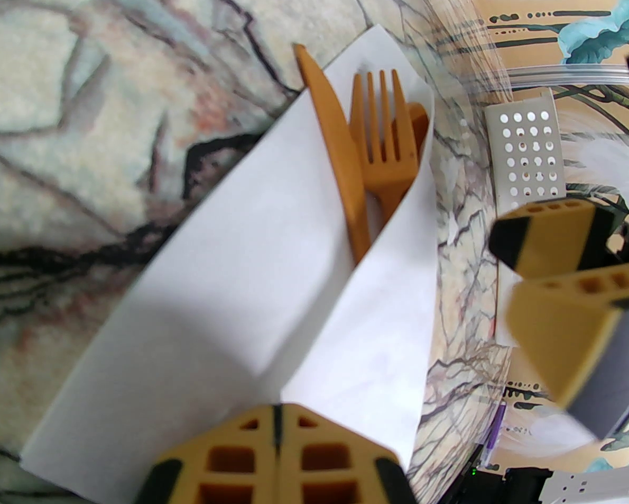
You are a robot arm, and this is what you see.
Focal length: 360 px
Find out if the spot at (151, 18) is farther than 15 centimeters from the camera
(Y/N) N.
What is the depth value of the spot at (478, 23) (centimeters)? 39.3 centimeters.
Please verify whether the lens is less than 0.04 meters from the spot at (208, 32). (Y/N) N.
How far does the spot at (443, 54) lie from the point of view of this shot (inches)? 8.6 inches.
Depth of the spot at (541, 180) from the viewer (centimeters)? 28.5 centimeters.
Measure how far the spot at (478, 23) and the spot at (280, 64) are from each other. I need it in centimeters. 48.8 centimeters.
